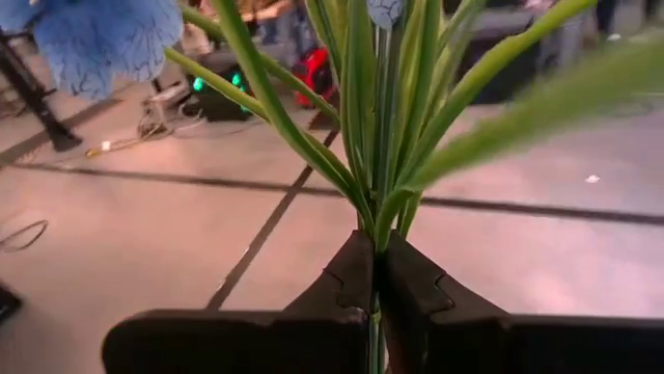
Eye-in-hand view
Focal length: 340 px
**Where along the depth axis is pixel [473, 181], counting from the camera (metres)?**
Close to 1.821m.

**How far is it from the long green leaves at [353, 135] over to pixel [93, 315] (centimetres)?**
Close to 198.1cm.

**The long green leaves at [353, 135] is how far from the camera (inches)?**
Around 4.1in.

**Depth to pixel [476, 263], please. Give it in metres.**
About 1.417m from the camera.

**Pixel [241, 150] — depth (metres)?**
That's 2.593m.

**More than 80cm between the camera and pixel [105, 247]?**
yep

